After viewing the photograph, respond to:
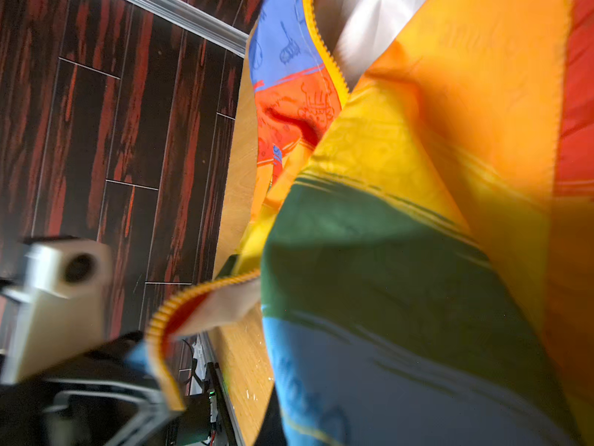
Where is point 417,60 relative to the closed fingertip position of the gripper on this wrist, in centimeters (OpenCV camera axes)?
(5.3, -11.5, 1.3)

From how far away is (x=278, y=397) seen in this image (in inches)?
2.69

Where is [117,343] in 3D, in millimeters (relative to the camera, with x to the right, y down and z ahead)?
(-131, 82, 183)

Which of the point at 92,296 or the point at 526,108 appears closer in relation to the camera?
the point at 526,108

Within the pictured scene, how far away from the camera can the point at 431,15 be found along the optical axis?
0.103m

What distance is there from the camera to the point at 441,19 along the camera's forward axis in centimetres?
9.9

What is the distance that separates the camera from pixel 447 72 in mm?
97

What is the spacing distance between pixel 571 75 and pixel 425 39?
0.176 ft

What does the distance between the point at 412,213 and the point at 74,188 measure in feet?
2.426

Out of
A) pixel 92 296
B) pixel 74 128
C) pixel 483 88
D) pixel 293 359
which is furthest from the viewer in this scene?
pixel 74 128

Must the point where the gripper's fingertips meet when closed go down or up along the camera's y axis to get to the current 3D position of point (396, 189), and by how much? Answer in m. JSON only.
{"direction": "up", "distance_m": 0.060}

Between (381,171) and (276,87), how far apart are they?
14.5cm

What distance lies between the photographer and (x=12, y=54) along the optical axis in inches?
20.21

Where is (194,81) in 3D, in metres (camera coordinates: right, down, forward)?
(-0.279, -0.360, 0.674)

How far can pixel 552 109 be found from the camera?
0.073m

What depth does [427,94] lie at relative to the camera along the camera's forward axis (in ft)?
0.341

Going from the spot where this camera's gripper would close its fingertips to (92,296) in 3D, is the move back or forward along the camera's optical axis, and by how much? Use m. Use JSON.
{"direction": "forward", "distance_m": 0.089}

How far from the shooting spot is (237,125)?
1.996 ft

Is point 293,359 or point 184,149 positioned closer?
point 293,359

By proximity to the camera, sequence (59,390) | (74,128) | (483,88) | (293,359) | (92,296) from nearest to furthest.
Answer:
1. (293,359)
2. (483,88)
3. (59,390)
4. (92,296)
5. (74,128)

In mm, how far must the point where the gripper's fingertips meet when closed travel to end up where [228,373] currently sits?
399

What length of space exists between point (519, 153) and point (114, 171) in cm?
74.2

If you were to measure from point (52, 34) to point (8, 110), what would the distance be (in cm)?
18.1

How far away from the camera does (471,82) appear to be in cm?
9.0

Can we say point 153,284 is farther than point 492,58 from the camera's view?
Yes

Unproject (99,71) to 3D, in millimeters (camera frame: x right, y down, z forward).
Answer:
(-462, -331, 580)

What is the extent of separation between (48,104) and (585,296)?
0.825m
